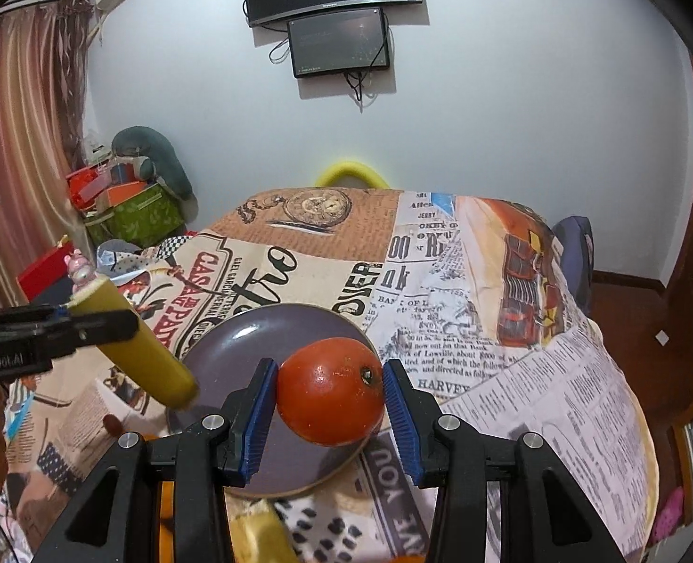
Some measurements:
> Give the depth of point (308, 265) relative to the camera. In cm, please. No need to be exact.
44 cm
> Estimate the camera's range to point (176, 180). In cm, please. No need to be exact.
129 cm
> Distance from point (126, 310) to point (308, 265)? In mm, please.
318 mm
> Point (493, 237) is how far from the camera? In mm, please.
400 mm
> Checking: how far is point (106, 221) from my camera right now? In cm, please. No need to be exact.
108 cm
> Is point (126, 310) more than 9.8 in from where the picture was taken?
no
